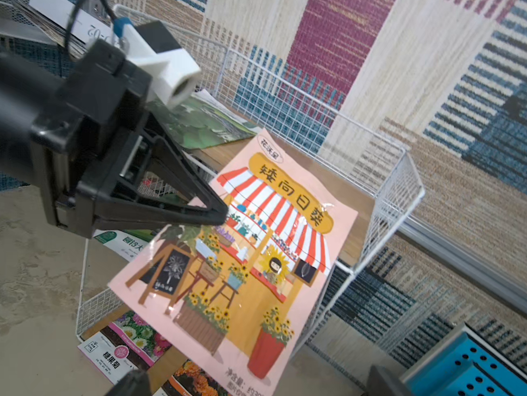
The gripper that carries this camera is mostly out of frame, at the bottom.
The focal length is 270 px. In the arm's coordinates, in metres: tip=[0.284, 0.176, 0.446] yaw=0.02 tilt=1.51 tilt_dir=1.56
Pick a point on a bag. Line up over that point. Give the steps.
Bag: pixel (243, 276)
Where the gripper would land: below the image
Gap right in the image ≈ 0.003 m
Gap up in the image ≈ 0.096 m
Image right, in the arm's axes = (cos(yaw), sin(yaw)) = (cos(0.02), sin(0.02)) = (1.000, 0.020)
Image up, in the arm's axes = (-sin(yaw), cos(yaw)) = (-0.020, 1.000)
Move = gap right × image right + gap up × image up = 0.003 × (1.000, 0.020) + 0.096 × (-0.020, 1.000) = (0.001, 0.096) m
Goal = tip + move = (0.284, 0.176) + (0.001, 0.096) = (0.285, 0.272) m
Length of the move = √(0.001² + 0.096²) = 0.096 m
Lined up before moving (within 0.02 m)? 0.096 ≥ 0.02, so no
